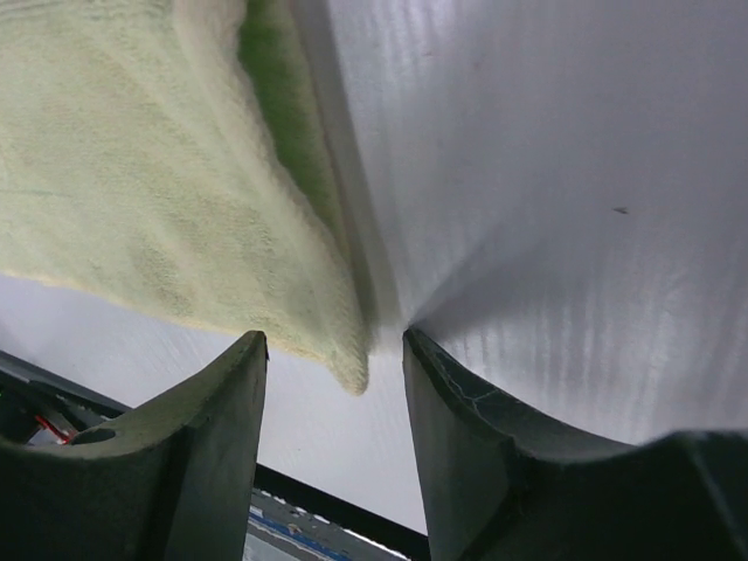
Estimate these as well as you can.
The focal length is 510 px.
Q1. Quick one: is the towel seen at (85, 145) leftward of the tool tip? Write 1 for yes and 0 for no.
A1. 1

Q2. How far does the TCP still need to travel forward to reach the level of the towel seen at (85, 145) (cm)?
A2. Roughly 4.9 centimetres ahead of the tips.

